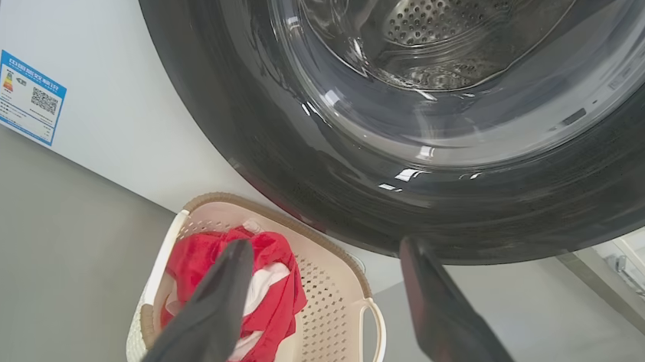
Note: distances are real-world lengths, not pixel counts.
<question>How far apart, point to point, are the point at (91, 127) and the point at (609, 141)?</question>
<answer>527 millimetres</answer>
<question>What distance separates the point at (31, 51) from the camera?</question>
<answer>367 millimetres</answer>
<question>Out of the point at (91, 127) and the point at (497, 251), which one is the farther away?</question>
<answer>the point at (91, 127)</answer>
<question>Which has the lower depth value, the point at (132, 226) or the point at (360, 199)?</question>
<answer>the point at (360, 199)</answer>
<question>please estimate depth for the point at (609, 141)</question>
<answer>324 millimetres</answer>
